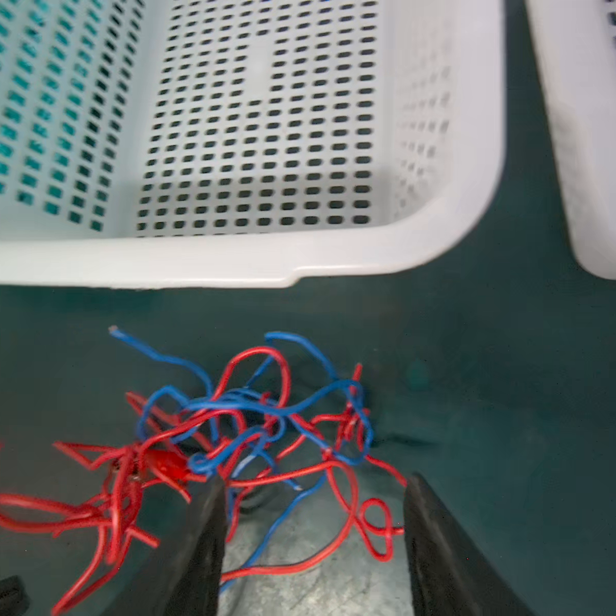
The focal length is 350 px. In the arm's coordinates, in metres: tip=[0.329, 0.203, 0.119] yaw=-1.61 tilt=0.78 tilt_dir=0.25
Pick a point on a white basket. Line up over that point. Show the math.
White basket: at (134, 144)
Going straight down, the gripper lands at: (360, 447)
Offset right in the image ≈ -0.160 m
Offset up in the image ≈ 0.198 m
Image right, in the arm's axes = (cos(yaw), sin(yaw)) = (cos(-1.61), sin(-1.61)) = (-0.039, -0.999)
Image up, in the arm's axes = (-sin(yaw), cos(yaw)) = (0.999, -0.039)
Move = offset right * image right + offset up * image up = -0.160 * (-0.039, -0.999) + 0.198 * (0.999, -0.039) = (0.204, 0.152) m
Target = tip + move = (0.329, 0.203) + (0.204, 0.152) = (0.533, 0.355) m
Distance to move = sqrt(0.204^2 + 0.152^2) = 0.254 m
Lined up before moving (within 0.02 m)? 0.254 >= 0.02, so no
